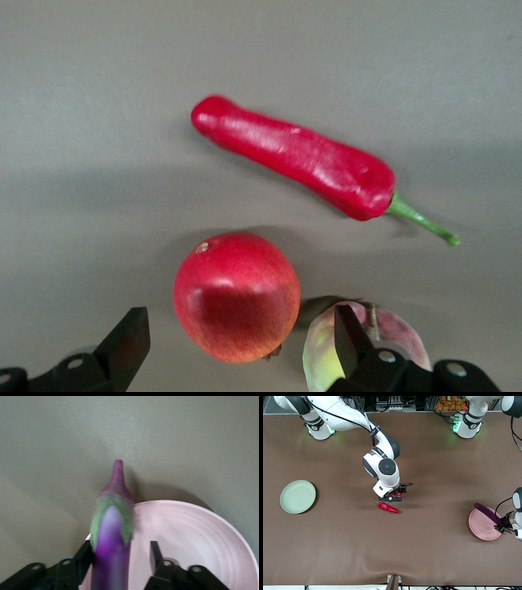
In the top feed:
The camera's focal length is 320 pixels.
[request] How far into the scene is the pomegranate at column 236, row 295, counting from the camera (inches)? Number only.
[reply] 6.5
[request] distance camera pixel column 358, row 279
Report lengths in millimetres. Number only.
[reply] 234
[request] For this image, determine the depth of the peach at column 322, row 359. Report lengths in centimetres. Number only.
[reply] 18.8
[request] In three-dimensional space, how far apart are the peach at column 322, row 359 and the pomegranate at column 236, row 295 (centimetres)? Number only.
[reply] 7.0
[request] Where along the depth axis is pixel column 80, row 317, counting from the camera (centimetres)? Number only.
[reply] 24.7
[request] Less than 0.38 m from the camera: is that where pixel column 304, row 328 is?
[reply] Yep
